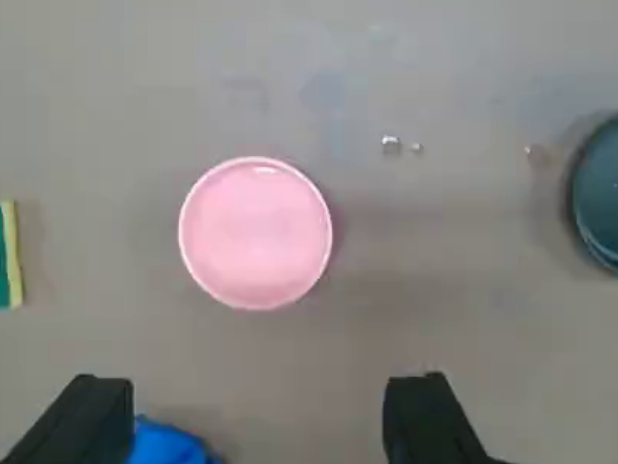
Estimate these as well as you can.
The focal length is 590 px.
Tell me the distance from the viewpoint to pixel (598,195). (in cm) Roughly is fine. The distance between the camera and pixel (598,195) comes out to 55 cm.
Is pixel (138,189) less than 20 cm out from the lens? no
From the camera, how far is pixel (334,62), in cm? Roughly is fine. The image puts pixel (334,62) at a depth of 53 cm.
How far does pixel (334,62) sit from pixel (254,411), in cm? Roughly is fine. Going straight from pixel (254,411) to pixel (334,62) covers 35 cm.
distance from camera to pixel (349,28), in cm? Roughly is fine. From where the picture was taken, pixel (349,28) is about 53 cm away.
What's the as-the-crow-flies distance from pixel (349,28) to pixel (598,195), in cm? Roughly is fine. A string stretched from pixel (349,28) to pixel (598,195) would measure 28 cm.
